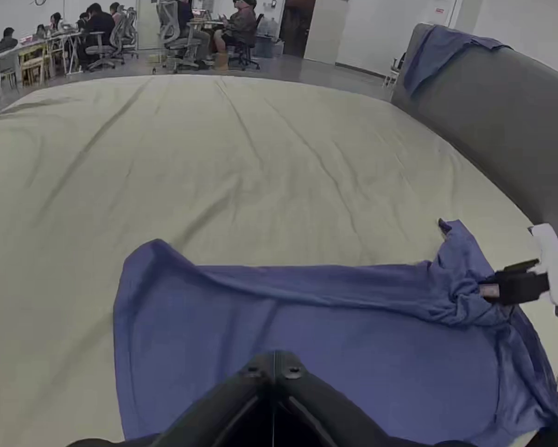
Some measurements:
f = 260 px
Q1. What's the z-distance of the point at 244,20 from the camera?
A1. 125.3in

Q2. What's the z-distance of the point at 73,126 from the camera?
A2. 21.2in

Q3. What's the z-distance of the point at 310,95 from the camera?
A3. 40.3in

